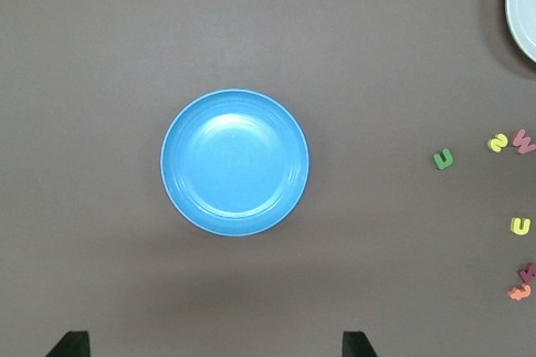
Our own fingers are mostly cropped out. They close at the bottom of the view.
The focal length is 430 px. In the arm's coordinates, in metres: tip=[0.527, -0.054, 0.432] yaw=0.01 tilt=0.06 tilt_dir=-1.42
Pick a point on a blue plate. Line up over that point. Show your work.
Blue plate: pixel (234, 161)
Going straight down, the gripper lands at: (234, 177)
Error right in the picture ~ 0.001 m
Error up in the picture ~ 0.021 m
Picture right, in the arm's axes = (cos(yaw), sin(yaw)) = (cos(0.01), sin(0.01)) = (1.000, 0.010)
Picture up, in the arm's axes = (-sin(yaw), cos(yaw)) = (-0.010, 1.000)
Move = error right * picture right + error up * picture up = 0.001 * (1.000, 0.010) + 0.021 * (-0.010, 1.000) = (0.001, 0.021) m
New position = tip + move = (0.527, -0.054) + (0.001, 0.021) = (0.528, -0.033) m
Distance to move = sqrt(0.001**2 + 0.021**2) = 0.021 m
Lined up before the move (within 0.02 m)? 0.021 >= 0.02, so no
